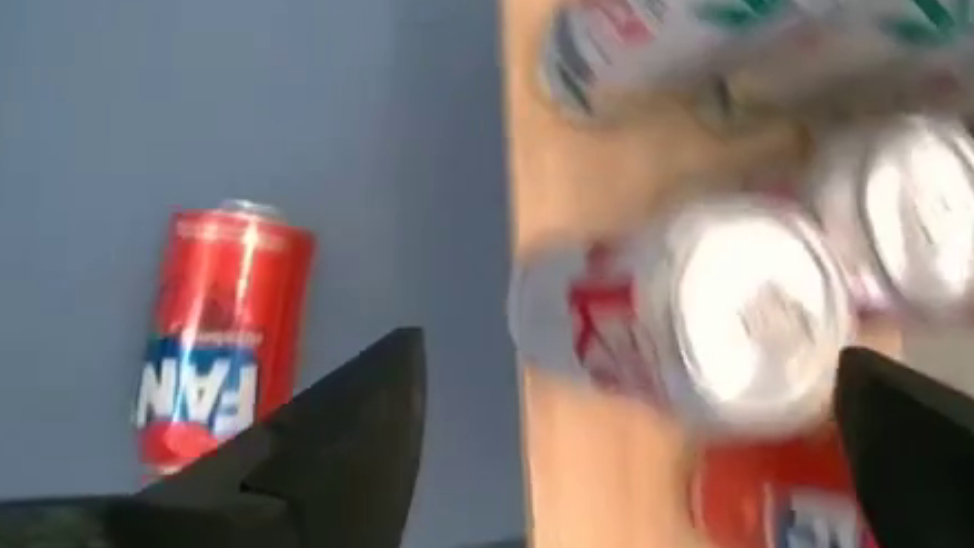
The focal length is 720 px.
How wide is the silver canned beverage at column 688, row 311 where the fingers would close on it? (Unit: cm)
5.2 cm wide.
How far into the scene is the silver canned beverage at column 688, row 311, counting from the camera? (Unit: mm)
168 mm.
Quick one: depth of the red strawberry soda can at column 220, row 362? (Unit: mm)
306 mm, roughly.
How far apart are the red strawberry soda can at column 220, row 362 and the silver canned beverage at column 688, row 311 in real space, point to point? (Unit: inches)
Straight line: 9.0 in.
